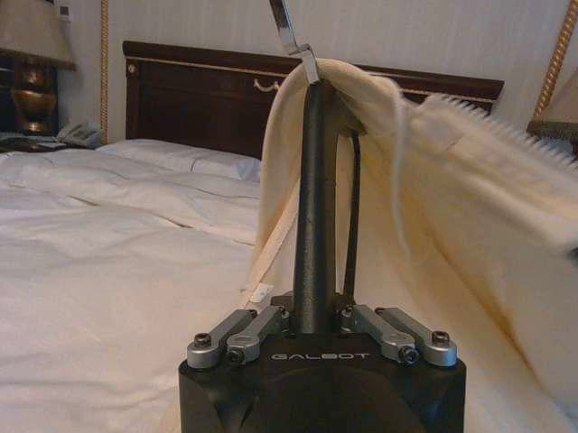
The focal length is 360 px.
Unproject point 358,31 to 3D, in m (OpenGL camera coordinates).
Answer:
(0.331, 0.920, -1.700)

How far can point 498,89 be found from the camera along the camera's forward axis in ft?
5.025

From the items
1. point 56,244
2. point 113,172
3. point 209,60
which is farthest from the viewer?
point 209,60

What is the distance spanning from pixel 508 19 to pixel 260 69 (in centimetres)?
114.2

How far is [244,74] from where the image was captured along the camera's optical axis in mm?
1855

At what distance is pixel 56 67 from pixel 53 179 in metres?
1.623

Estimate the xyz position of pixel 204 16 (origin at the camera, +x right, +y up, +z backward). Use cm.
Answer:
(-45.9, 110.4, -189.5)

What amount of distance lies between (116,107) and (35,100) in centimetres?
41.8

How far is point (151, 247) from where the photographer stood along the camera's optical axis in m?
0.726

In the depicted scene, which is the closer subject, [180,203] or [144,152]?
[180,203]

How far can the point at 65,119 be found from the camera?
230.5cm

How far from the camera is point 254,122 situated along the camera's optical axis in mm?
1904

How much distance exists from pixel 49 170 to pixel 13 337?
0.864m

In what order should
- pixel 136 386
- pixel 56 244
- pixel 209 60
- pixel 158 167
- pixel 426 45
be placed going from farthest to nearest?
pixel 209 60 > pixel 426 45 > pixel 158 167 > pixel 56 244 > pixel 136 386

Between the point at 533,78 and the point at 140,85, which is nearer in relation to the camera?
the point at 533,78

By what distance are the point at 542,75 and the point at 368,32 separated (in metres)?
0.789

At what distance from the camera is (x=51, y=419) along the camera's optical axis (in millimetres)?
335

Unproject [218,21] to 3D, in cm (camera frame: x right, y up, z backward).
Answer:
(-38.4, 107.1, -188.1)

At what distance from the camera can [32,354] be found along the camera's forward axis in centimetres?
41.1

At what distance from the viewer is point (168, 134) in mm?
2065

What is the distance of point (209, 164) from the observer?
162.8 centimetres

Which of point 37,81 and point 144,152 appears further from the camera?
point 37,81

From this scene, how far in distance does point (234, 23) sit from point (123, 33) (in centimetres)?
70.8
